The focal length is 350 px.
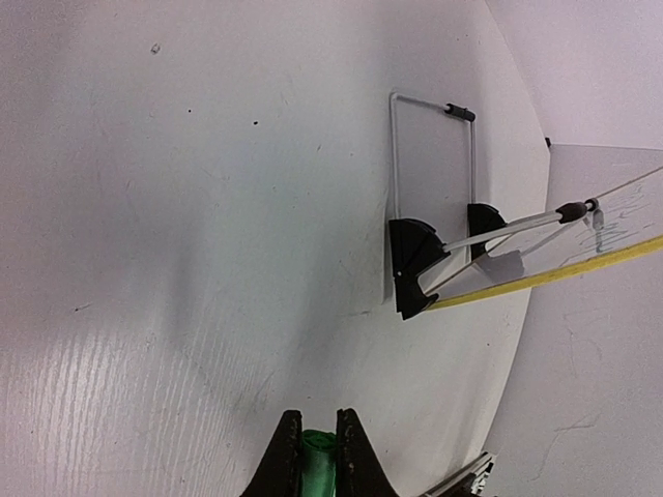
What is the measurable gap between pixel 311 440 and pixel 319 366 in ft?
0.465

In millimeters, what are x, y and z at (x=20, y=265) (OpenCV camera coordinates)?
(-120, 9, 104)

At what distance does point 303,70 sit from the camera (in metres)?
0.192

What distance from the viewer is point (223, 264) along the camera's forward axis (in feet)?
0.564

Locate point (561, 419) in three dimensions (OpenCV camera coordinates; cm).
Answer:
(48.4, 35.9, 53.7)

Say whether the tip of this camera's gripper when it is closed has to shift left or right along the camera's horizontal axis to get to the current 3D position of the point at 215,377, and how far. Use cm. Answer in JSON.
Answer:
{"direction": "left", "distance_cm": 5.7}

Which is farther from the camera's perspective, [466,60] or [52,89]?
[466,60]

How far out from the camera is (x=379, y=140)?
24.7 centimetres

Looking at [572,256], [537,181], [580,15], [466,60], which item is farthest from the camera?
[537,181]

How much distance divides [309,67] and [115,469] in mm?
251

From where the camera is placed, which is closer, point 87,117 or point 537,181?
point 87,117

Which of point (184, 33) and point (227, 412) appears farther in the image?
point (227, 412)

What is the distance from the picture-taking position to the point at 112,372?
0.135 metres

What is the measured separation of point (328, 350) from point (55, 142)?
0.202 m

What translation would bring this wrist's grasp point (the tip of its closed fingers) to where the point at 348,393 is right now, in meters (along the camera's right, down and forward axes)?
(0.020, 0.065, 0.161)

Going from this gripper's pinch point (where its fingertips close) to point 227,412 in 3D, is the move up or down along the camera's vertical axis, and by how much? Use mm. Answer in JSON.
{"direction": "down", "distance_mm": 46}

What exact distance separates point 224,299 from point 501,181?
1.378 ft

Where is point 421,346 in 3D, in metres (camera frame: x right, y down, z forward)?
(0.096, 0.102, 0.325)

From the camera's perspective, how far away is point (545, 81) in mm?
550

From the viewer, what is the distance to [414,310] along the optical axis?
250 millimetres

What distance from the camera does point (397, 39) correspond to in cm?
25.2

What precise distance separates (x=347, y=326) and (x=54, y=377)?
18.6 cm

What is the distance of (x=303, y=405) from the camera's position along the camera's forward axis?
8.72 inches

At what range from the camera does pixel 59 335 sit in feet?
0.385

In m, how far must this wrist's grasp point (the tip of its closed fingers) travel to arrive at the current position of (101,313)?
0.105

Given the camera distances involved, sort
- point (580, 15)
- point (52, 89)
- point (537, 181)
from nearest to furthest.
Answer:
point (52, 89) < point (580, 15) < point (537, 181)

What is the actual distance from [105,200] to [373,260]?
0.184m
